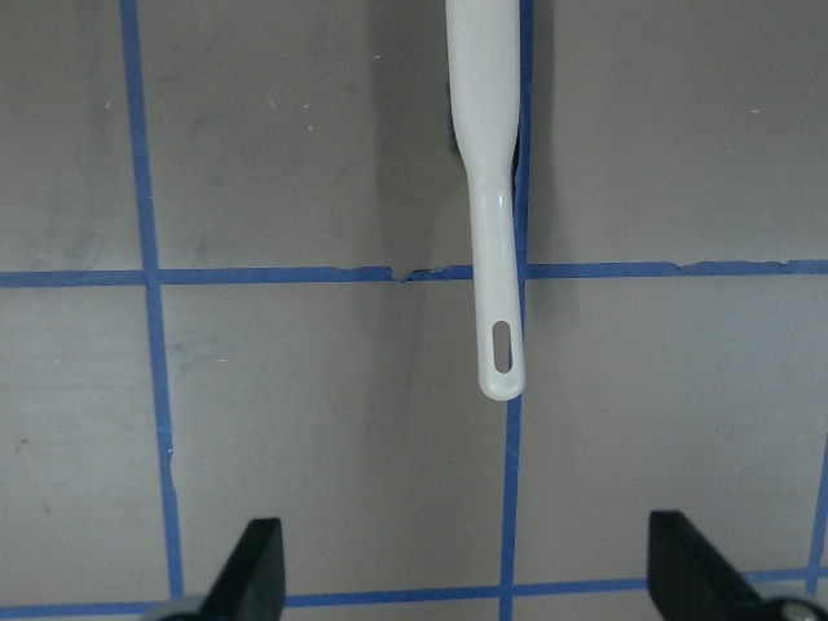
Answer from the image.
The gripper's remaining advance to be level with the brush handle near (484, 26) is 17.9 centimetres.
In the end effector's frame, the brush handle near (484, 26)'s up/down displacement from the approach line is 19.2 centimetres up.
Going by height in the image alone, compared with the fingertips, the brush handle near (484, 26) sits higher.
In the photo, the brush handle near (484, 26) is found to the right of the gripper.
